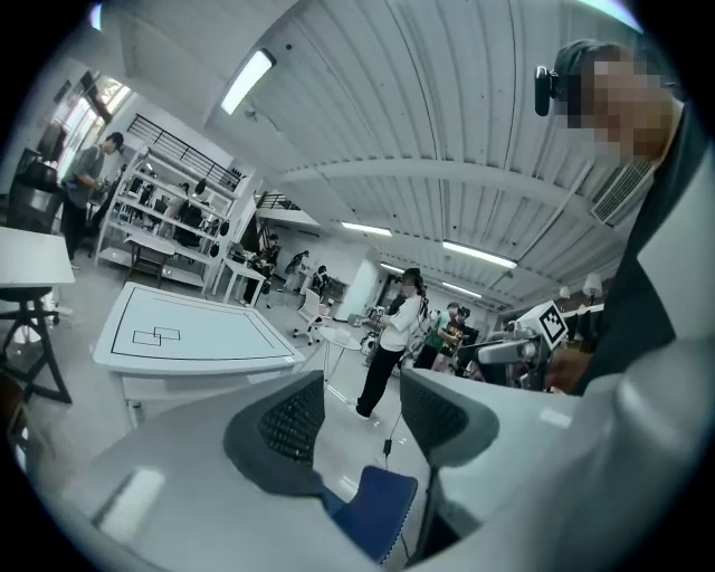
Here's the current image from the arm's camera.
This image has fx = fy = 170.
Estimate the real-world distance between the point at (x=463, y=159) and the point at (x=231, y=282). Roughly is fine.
344 cm
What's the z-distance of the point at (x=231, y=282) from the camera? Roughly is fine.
226 cm
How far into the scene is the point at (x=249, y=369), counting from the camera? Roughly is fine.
51 cm
